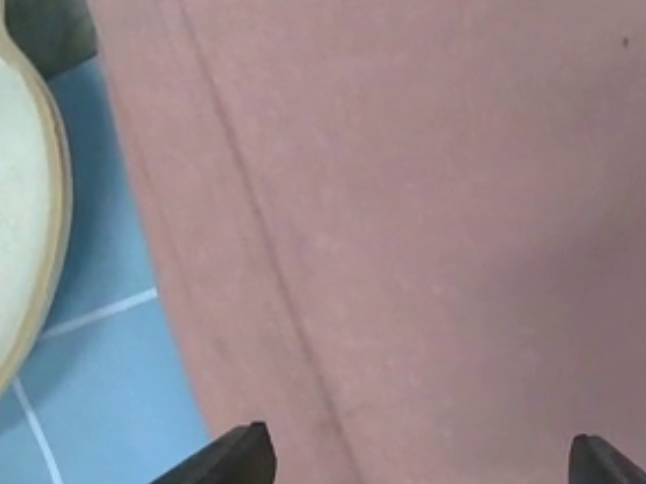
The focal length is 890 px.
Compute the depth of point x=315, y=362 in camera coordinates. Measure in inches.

Somewhere near 11.0 inches.

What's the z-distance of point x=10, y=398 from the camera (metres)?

Maybe 0.305 metres.

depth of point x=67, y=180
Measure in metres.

Approximately 0.264 metres.

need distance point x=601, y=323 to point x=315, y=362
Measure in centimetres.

approx 8.9 centimetres

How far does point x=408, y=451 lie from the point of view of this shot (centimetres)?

The depth is 27.3 centimetres.

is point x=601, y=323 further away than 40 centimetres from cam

No.

